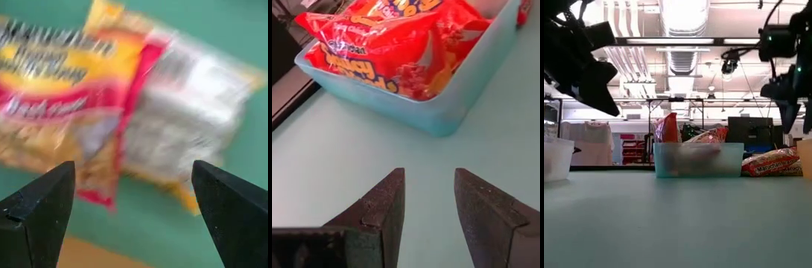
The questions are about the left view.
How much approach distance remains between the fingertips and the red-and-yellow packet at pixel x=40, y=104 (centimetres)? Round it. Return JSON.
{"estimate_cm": 5}
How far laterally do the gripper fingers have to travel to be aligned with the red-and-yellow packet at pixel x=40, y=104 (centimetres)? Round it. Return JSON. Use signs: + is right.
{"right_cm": -6}
